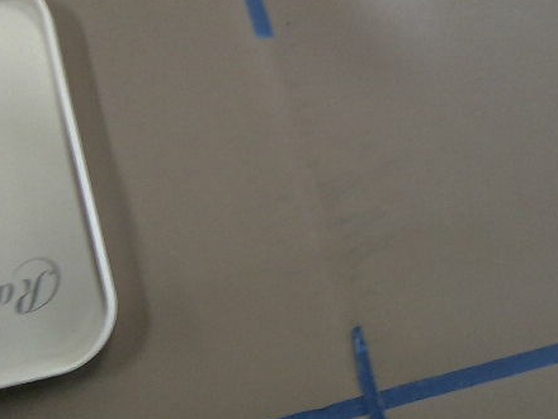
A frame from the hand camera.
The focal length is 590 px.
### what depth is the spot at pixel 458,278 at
303 mm

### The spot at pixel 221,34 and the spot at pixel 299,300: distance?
153 mm

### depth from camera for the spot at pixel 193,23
337 mm

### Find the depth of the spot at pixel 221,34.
335 mm

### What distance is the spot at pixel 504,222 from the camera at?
306 mm

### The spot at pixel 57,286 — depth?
316 mm

